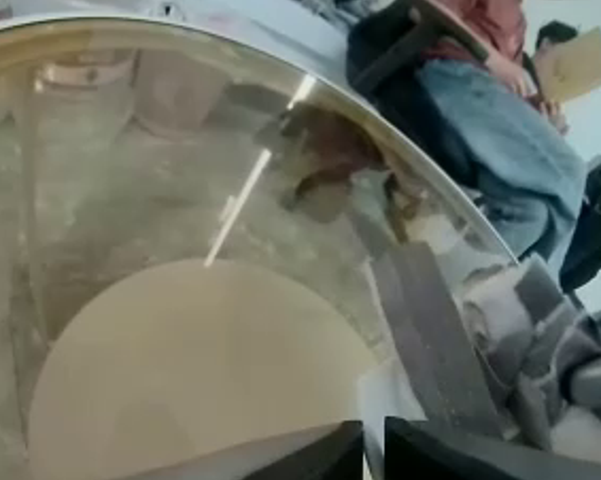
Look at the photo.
Prompt: What's the distance to the point at (557, 217) from the camera position? Roughly is fine.
Response: 26 in

Prompt: Is the point at (86, 151) or is the point at (187, 185) the farther one from the camera?
Response: the point at (187, 185)

Prompt: How far would I have to move to get from the point at (136, 209) to the point at (187, 185) in a straight line? Roughly is fine.
Response: 6 in

Prompt: Depth estimate for the point at (136, 209), please. Roughly is fine.
Response: 27 in

Prompt: From where this photo was taken, how far away is the point at (521, 5)? Roughly is fine.
Response: 31 in

Prompt: The point at (134, 241) to the point at (521, 5), how far? Roughly is fine.
Response: 52 in

Prompt: Guess how far the point at (134, 241) is from the lens. Roughly is fine.
Response: 25 in

Prompt: What's the depth to the point at (534, 215)? Roughly is fine.
Response: 28 in

